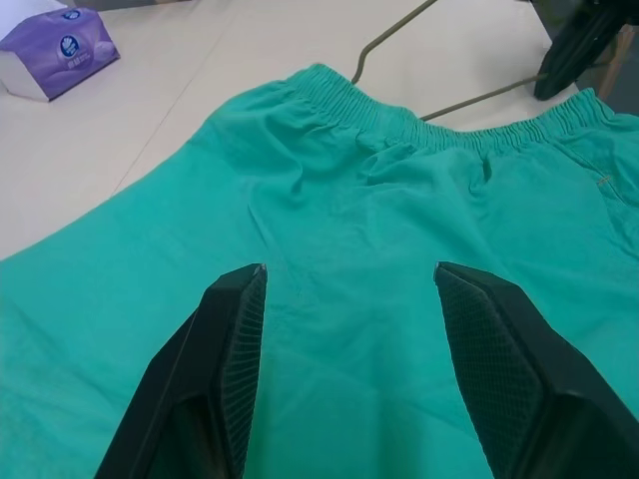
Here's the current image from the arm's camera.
1. The spot at column 28, row 115: less than 200 mm from camera?
no
2. how far the fabric seen at column 400, row 200 from the spot at column 324, row 152
(in mm) Just the number.
65
3. Q: distance between the spot at column 28, row 115 and the spot at column 574, row 145 (mm)? Just the number.
548
4. the depth at the fabric seen at column 400, row 200 (mm)? Just the number.
240
